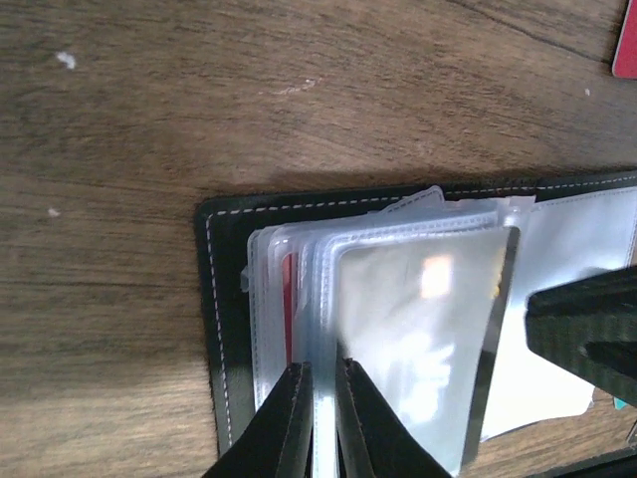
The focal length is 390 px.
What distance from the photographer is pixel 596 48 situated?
0.371 ft

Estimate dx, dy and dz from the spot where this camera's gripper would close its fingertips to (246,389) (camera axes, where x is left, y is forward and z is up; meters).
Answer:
(0.022, 0.013, -0.006)

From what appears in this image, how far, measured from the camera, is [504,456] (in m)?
0.176

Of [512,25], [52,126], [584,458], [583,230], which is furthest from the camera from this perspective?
[584,458]

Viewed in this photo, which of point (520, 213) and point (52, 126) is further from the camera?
point (520, 213)

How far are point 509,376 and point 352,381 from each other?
0.094 m

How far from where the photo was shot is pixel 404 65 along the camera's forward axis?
94 millimetres

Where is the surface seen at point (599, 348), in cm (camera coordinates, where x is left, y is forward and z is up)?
(-7.3, 10.2, -2.8)

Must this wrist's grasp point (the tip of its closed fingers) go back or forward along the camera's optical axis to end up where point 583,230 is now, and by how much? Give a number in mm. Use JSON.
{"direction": "forward", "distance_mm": 37}

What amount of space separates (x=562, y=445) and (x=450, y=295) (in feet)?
0.508

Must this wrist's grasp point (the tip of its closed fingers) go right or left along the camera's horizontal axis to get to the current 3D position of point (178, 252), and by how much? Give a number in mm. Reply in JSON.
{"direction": "left", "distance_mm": 34}

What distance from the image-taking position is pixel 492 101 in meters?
0.107

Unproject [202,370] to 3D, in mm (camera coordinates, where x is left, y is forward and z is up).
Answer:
(32, 104, -34)

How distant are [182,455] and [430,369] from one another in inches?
2.95

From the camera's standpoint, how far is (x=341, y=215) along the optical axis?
0.101 m

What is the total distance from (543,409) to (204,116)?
0.172 m

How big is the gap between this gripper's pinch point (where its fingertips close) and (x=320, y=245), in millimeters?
35

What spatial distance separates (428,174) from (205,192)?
0.195 ft

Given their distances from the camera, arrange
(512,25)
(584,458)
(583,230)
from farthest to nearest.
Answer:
1. (584,458)
2. (583,230)
3. (512,25)

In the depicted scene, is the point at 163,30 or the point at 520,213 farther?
the point at 520,213

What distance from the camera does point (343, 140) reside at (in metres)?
0.096

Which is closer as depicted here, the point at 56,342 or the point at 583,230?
the point at 56,342

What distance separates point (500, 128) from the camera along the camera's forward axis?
11.1 centimetres

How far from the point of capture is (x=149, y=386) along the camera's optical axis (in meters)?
0.100

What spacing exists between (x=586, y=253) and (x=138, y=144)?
0.145m

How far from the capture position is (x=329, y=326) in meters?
0.090

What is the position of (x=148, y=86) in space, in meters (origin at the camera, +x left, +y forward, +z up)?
(0.035, 0.077, 0.031)
